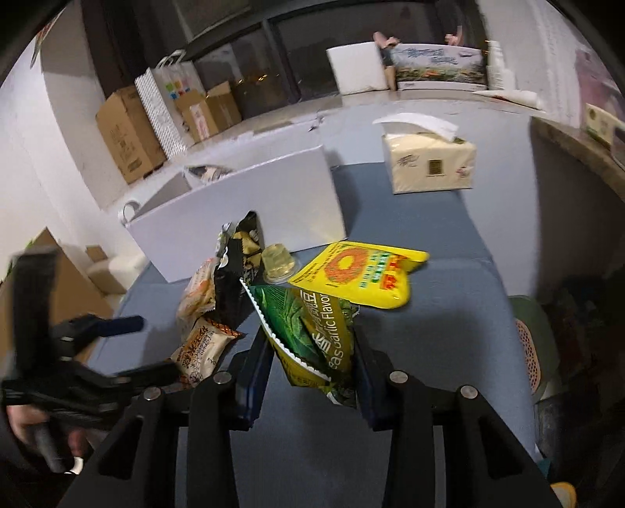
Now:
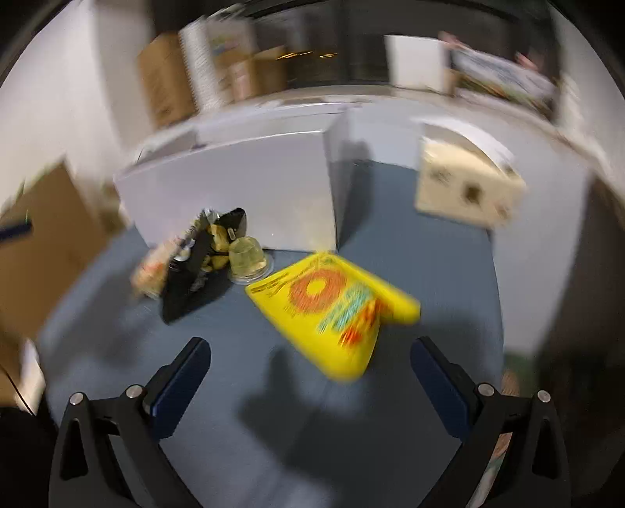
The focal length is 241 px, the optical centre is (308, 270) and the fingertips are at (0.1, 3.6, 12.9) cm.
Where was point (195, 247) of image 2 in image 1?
[229, 253]
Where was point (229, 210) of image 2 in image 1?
[243, 217]
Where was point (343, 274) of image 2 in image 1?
[362, 248]
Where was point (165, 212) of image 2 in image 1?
[181, 246]
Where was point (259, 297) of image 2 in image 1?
[301, 284]
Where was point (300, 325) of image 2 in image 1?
[345, 289]
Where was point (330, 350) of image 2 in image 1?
[377, 294]
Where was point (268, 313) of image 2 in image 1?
[315, 291]
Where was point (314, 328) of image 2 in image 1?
[358, 286]
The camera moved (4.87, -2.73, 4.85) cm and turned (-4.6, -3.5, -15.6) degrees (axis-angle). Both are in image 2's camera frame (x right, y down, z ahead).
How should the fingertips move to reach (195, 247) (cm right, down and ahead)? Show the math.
Match in image 1: (229, 253)
Lens distortion: too large to triangulate
Depth ≈ 18.3 cm
Right of the camera ≈ -9.3 cm
Down from the camera ≈ -1.8 cm
Offset = (right, down, depth) − fingertips = (-9.3, -1.8, 18.3) − (0.1, 3.6, 12.9) = (-9.4, -5.4, 5.4) cm
Would the fingertips close on that exact spot? no
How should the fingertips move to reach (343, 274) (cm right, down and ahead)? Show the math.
Match in image 1: (362, 248)
Lens distortion: small
With the camera's turn undone = (362, 248) rotated by (4.6, 3.5, 15.6) degrees = (385, 246)
Parallax in x = 385 − 343 = 42 px
Pixels from centre = 385 − 308 = 77 px
Depth = (focal length × move right − pixels from centre × move ahead) ÷ parallax = (241 × 4.87 − 77 × 4.85) ÷ 42 = (1173.67 − 373.45) ÷ 42 = 800.22 ÷ 42 = 19.1 cm
Right of the camera = (x − centre x) × depth ÷ focal length = (343 − 308) × 19.1 ÷ 241 = 2.8 cm
Down from the camera = (y − centre y) × depth ÷ focal length = (274 − 270) × 19.1 ÷ 241 = 0.3 cm
Offset = (right, down, depth) − fingertips = (2.8, 0.3, 19.1) − (0.1, 3.6, 12.9) = (2.7, -3.3, 6.2) cm
Would the fingertips close on that exact spot? no
